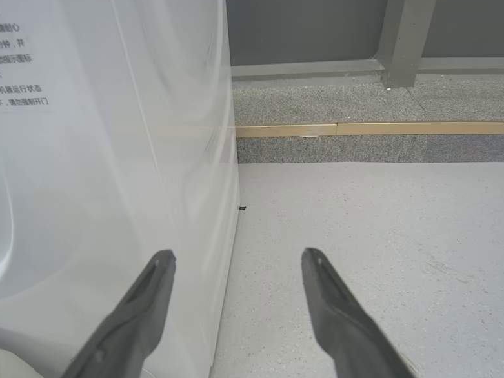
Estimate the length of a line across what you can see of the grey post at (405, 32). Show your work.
Real size ≈ 12.6 cm
Opposite edges: (382, 28), (426, 36)
Size in the image = sqrt((426 - 382)^2 + (36 - 28)^2) = 45 px
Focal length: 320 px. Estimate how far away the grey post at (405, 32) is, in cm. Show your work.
Depth = focal length * real size / size in the image = 320 * 12.6 / 45 = 89.6 cm
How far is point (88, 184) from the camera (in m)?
0.19
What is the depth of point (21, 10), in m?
0.13
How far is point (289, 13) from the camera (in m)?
0.94
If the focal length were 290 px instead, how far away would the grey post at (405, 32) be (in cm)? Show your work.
Depth = focal length * real size / size in the image = 290 * 12.6 / 45 = 81.2 cm
